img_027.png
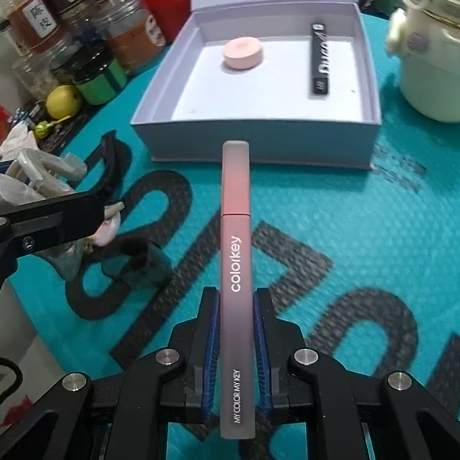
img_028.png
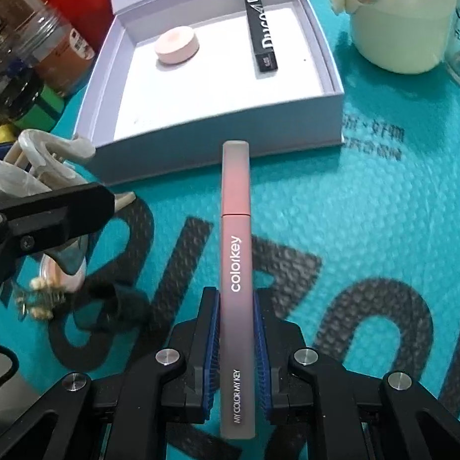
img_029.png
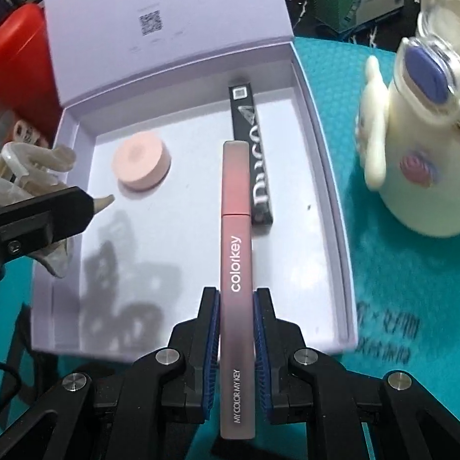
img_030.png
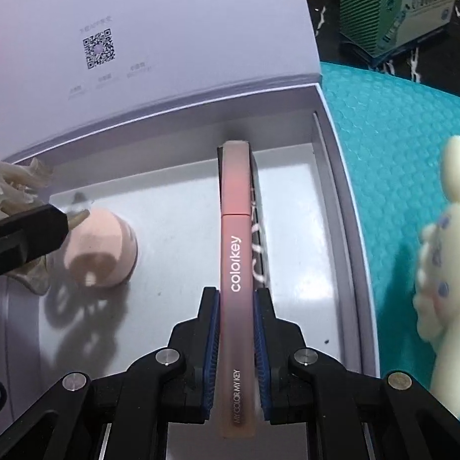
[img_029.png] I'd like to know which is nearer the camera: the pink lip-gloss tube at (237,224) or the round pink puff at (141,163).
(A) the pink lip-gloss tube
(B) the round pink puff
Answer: A
